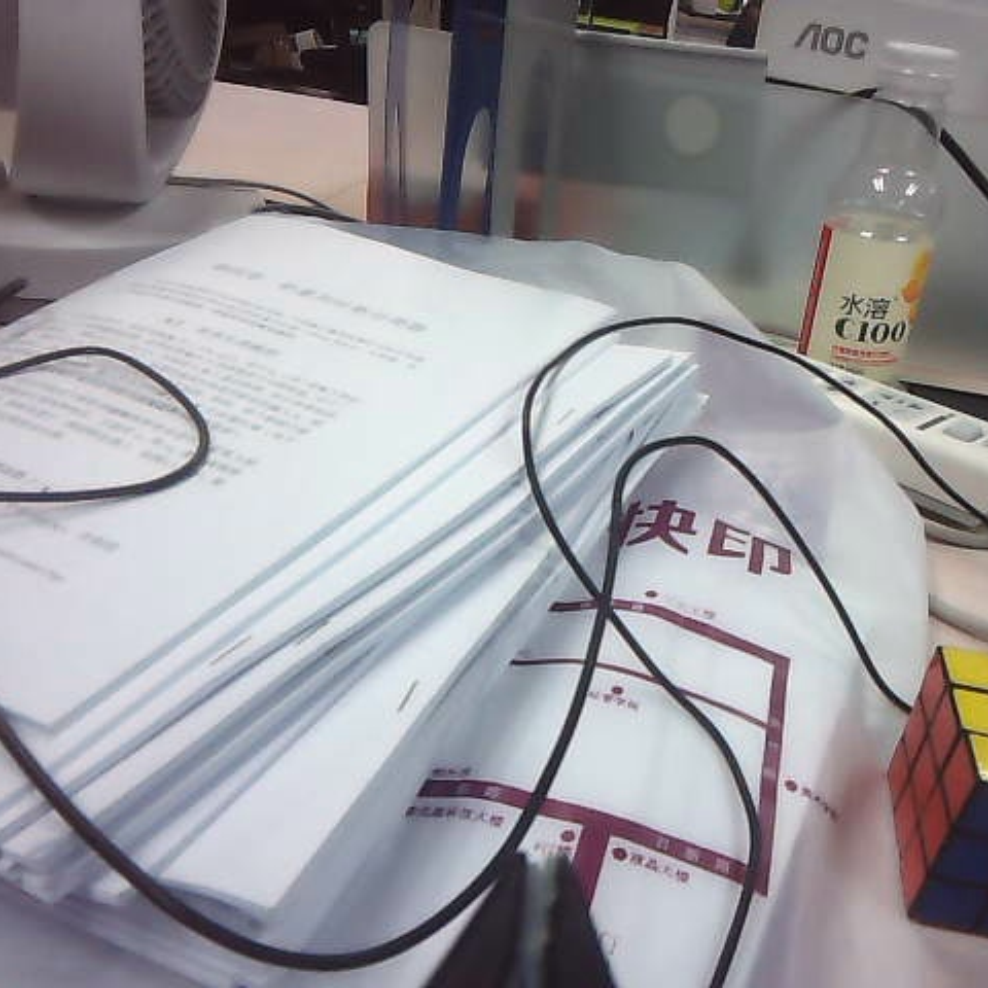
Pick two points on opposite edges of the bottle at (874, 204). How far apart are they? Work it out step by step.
Real span ~ 6.0 cm
Opposite edges: (832, 194), (938, 220)
Apparent span = sqrt((938 - 832)**2 + (220 - 194)**2) = 109 px
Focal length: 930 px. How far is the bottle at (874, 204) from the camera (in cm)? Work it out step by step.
Distance = focal length * real span / apparent span = 930 * 6.0 / 109 = 51.2 cm
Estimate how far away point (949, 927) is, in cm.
26.8
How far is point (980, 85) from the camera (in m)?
0.738
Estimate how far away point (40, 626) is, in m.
0.213
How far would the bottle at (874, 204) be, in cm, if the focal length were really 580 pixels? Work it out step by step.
Distance = focal length * real span / apparent span = 580 * 6.0 / 109 = 31.9 cm
